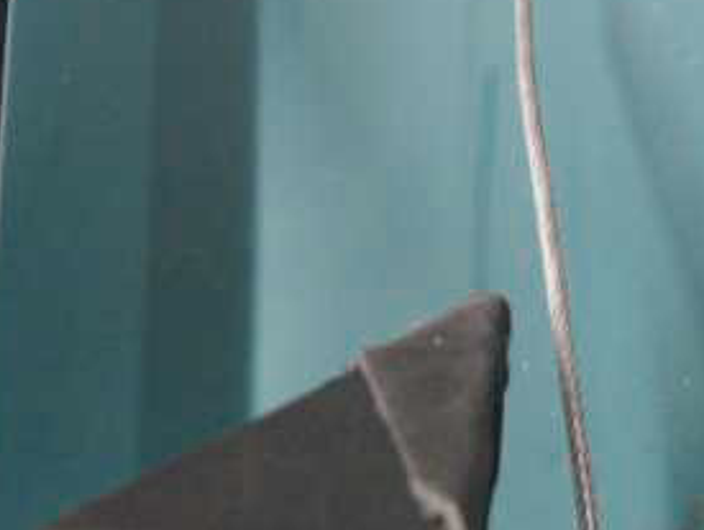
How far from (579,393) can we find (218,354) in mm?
45

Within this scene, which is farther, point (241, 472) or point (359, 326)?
point (359, 326)

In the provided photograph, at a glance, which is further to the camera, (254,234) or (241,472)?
(254,234)

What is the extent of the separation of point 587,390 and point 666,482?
0.01 metres

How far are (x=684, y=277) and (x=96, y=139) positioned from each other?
78 mm

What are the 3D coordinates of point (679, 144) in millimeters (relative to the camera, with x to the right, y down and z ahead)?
(41, -15, 209)

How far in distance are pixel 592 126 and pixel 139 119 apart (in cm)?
5.9

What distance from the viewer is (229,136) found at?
0.711 ft

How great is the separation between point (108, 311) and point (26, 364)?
0.01m

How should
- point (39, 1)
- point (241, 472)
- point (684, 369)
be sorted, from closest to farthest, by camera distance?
1. point (241, 472)
2. point (684, 369)
3. point (39, 1)

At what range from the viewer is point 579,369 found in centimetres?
20.2

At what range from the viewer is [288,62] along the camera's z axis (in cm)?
21.9

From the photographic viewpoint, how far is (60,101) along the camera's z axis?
0.22m

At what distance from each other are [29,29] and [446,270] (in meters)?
0.07

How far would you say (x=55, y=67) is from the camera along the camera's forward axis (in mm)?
222

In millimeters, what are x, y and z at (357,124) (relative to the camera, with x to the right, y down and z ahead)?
(1, -18, 215)

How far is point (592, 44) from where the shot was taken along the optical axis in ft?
0.70

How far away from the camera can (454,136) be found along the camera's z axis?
0.21 meters

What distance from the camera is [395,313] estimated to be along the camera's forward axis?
20.7cm

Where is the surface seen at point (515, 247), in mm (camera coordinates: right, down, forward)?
(21, -2, 208)

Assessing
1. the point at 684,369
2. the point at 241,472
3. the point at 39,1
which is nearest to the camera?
the point at 241,472

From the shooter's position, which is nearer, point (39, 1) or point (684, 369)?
point (684, 369)

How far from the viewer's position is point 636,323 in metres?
0.20
